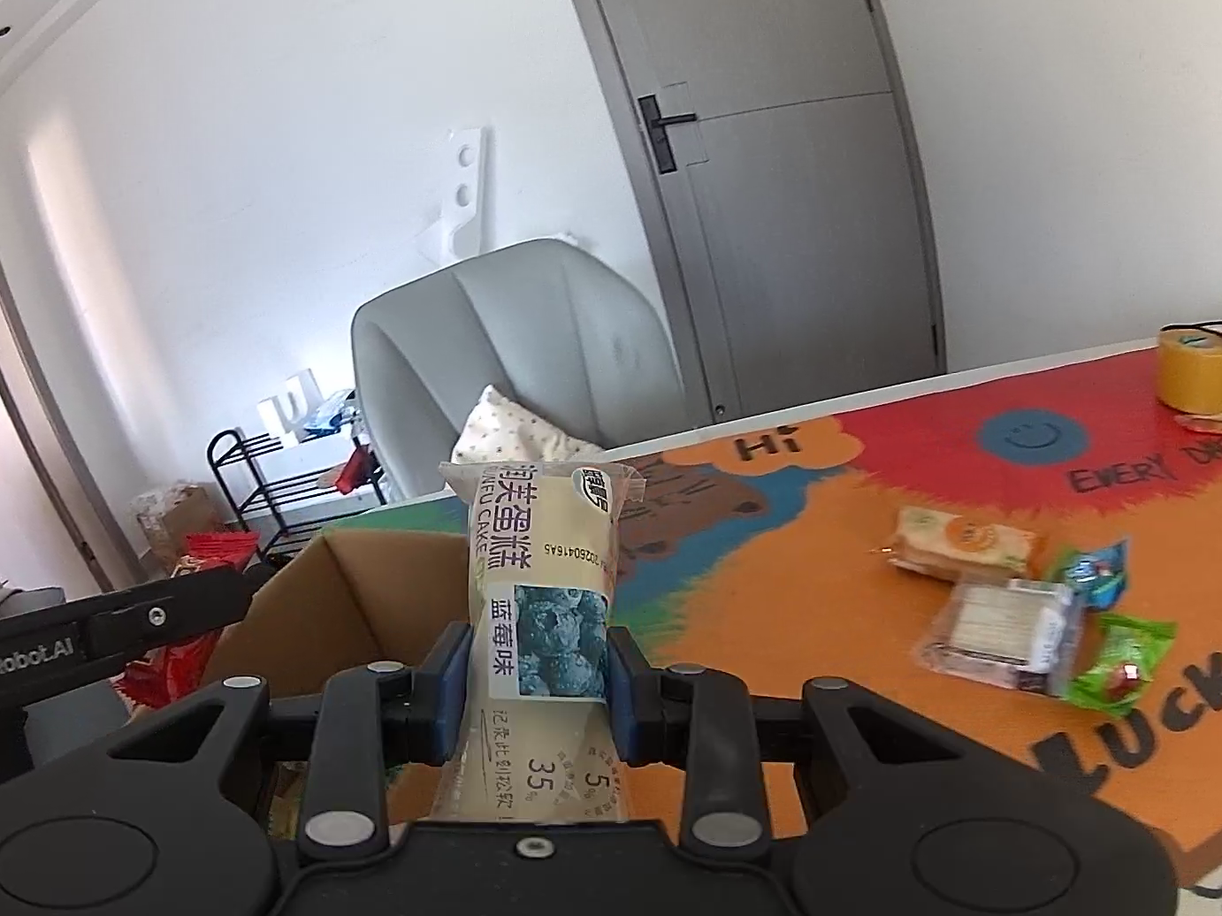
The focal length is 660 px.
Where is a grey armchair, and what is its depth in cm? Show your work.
Position in the image: (538, 322)
Edges: (359, 395), (661, 322)
Span in the image = sqrt((661 - 359)**2 + (395 - 322)**2) = 311 px
Actual span ~ 44.7 cm
Distance = focal length * actual span / span in the image = 660 * 44.7 / 311 = 94.9 cm
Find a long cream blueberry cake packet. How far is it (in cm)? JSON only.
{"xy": [533, 757], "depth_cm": 11.2}
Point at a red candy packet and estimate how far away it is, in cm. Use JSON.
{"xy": [155, 681], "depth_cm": 17.1}
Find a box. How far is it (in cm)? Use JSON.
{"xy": [170, 514], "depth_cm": 226.9}
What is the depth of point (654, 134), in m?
1.67
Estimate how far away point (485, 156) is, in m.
1.74
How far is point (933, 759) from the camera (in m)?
0.07
